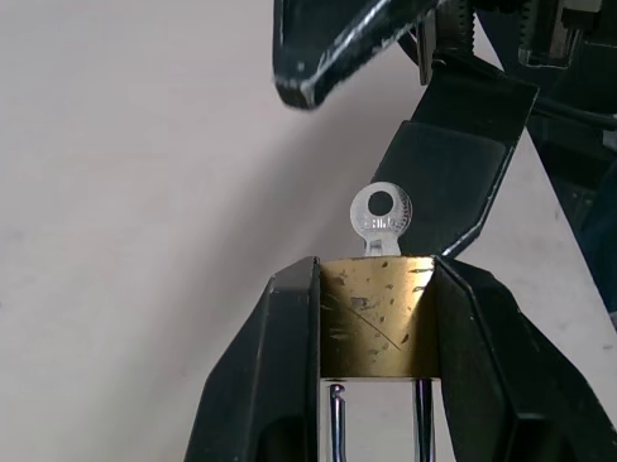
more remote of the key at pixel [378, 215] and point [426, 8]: the key at pixel [378, 215]
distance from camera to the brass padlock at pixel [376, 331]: 9.4 centimetres
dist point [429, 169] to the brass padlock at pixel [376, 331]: 4.7 centimetres
